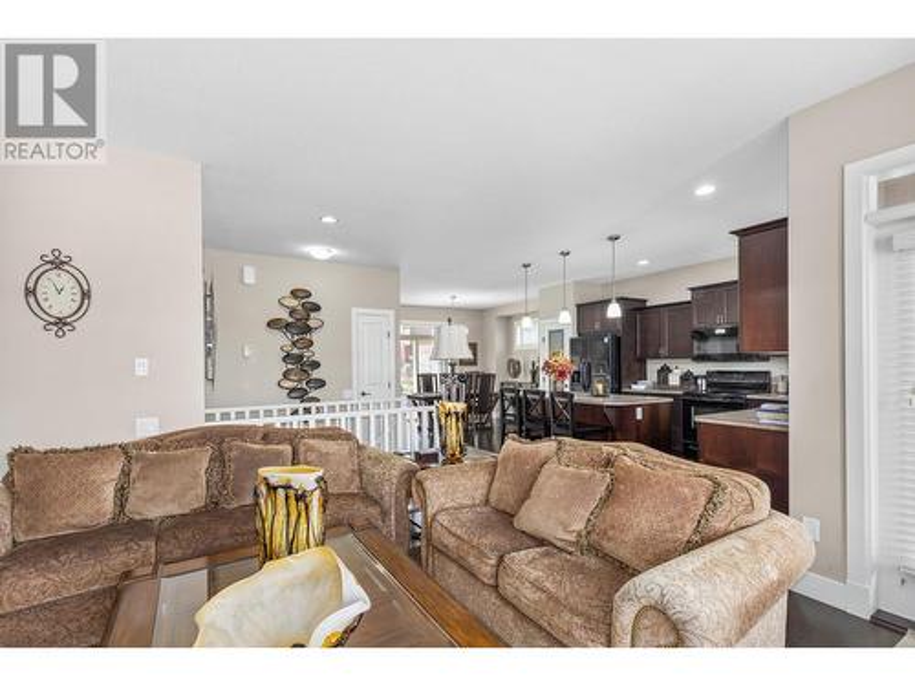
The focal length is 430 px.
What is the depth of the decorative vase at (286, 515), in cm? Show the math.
Edge pixels: (289, 465), (289, 556)
True span ~ 29.7 cm
Span in the image = 556 - 465 = 91 px
Distance from the camera = focal length * true span / span in the image = 430 * 29.7 / 91 = 140.3 cm
